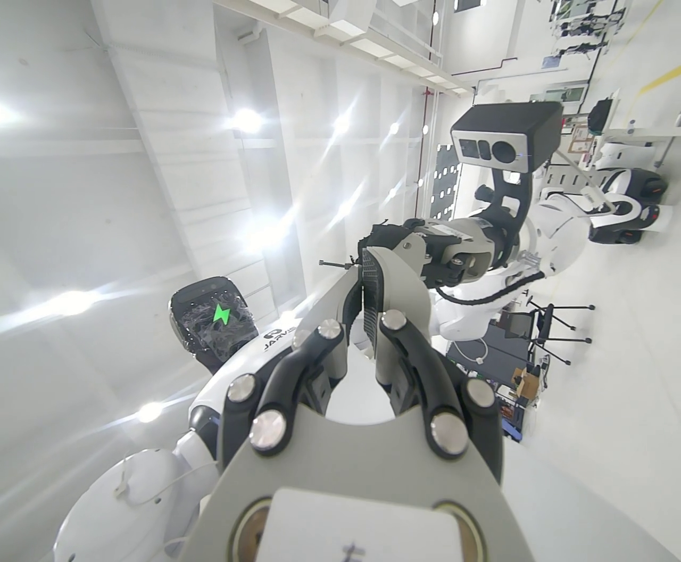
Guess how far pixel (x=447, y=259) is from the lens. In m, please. 0.2 meters.
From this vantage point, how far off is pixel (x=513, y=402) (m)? 3.8 meters.
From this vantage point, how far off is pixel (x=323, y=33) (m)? 4.4 meters.
